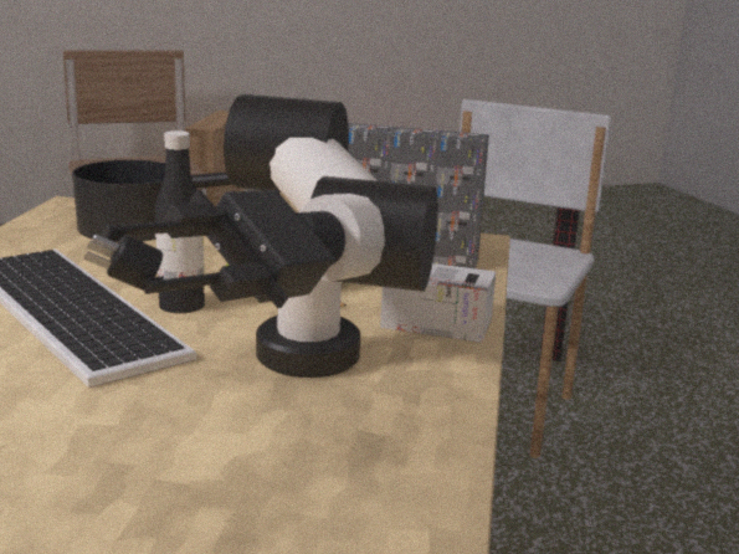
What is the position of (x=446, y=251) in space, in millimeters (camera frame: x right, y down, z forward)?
(117, -39, 1438)

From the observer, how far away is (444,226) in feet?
4.677

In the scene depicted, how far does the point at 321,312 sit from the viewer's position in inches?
42.26

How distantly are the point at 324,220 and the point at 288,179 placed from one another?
137 mm

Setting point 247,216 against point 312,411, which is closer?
point 247,216

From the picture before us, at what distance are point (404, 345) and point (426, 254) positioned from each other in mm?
349

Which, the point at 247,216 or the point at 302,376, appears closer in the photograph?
the point at 247,216

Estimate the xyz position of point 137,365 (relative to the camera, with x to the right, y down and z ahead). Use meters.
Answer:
(-0.259, 0.099, 1.056)

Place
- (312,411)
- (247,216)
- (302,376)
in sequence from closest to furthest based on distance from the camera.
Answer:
1. (247,216)
2. (312,411)
3. (302,376)

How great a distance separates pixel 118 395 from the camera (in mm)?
1014

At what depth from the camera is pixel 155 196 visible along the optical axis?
1.495 metres

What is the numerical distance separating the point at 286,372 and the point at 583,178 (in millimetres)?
1738

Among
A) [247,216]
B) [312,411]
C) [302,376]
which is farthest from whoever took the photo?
[302,376]

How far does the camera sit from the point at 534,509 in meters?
2.268

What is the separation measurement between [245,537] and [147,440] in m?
0.191

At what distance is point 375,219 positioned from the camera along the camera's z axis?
2.620ft

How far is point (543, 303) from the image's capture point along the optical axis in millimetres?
2350

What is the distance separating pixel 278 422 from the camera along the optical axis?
0.972 meters

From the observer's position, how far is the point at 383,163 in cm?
141.2

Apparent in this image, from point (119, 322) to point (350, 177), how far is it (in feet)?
1.454

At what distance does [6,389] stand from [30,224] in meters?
0.613

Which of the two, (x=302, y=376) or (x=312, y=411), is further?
(x=302, y=376)

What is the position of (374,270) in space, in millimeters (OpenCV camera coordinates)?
(4, -6, 817)
